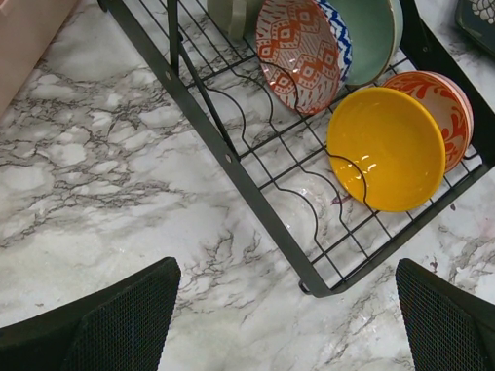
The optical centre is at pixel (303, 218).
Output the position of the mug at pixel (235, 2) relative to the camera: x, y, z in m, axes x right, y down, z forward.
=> (-0.067, -0.211, 0.368)
